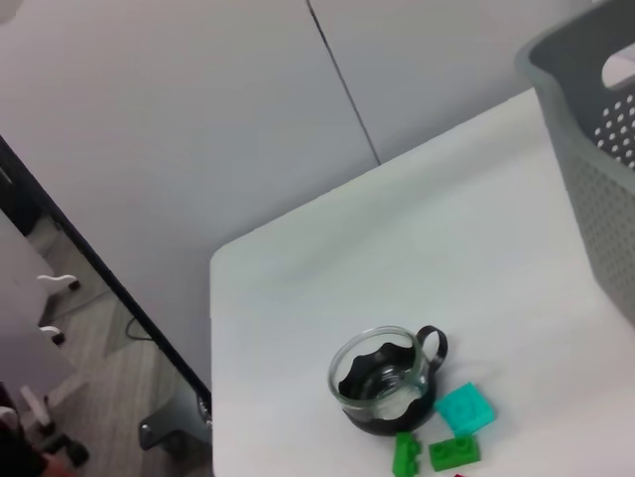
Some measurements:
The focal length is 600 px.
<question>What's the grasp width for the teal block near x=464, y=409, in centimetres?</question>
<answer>approximately 3.2 cm</answer>
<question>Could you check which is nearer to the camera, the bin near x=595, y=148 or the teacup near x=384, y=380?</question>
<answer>the bin</answer>
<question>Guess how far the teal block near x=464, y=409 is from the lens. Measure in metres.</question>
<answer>approximately 0.420 m</answer>
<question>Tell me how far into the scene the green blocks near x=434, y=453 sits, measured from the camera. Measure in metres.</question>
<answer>approximately 0.400 m</answer>
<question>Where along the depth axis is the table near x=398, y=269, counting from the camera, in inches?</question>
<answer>approximately 23.6 in</answer>
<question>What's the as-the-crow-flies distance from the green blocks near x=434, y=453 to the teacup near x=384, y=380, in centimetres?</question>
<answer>approximately 7.8 cm</answer>
